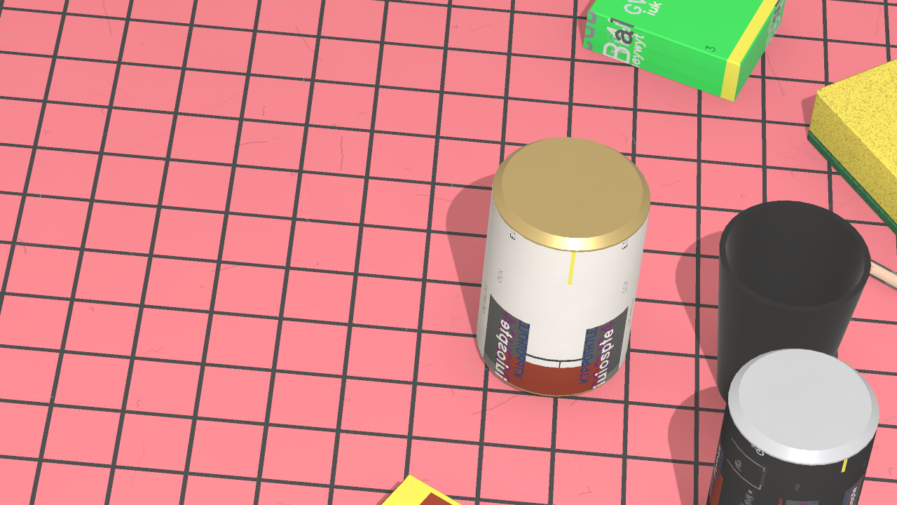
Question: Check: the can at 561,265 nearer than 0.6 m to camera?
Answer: nope

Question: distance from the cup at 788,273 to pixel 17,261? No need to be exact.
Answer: 0.4 m

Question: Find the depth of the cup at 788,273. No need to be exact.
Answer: 1.5 m

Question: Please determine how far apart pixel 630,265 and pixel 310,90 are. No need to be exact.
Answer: 0.3 m

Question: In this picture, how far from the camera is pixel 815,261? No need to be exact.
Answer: 1.5 m

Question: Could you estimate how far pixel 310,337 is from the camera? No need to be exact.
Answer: 1.5 m

